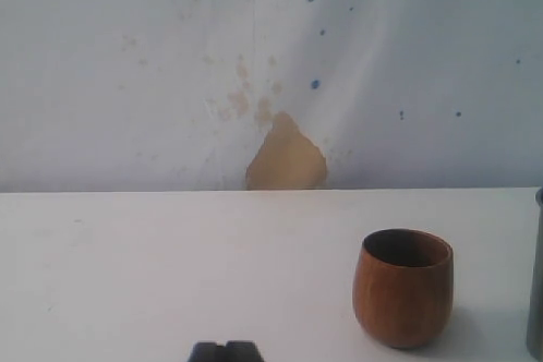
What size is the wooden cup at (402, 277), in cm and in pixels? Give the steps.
True span ≈ 9.3 cm
Endpoints: (402, 229), (402, 349)
Span in pixels = 349 - 229 = 120 px
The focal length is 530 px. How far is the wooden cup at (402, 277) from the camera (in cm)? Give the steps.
Depth = focal length × true span / span in pixels = 530 × 9.3 / 120 = 41.1 cm
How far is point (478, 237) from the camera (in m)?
0.559
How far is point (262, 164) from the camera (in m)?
0.703
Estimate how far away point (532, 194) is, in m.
0.644
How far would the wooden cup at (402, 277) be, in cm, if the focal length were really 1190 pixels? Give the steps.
Depth = focal length × true span / span in pixels = 1190 × 9.3 / 120 = 92.2 cm
